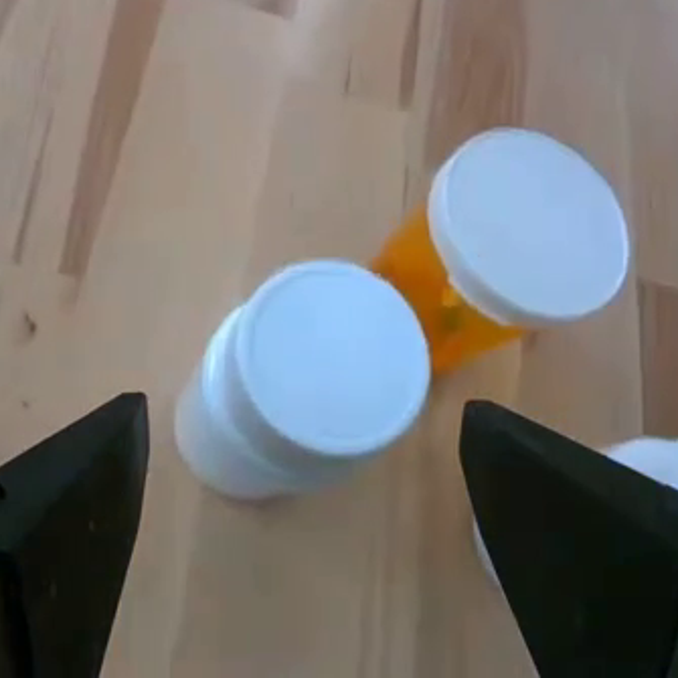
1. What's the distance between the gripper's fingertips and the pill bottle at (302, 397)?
The gap is 0.6 centimetres.
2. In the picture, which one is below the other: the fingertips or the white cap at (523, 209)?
In the picture, the fingertips are below the white cap at (523, 209).
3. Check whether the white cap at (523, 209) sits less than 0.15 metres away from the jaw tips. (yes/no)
Yes.
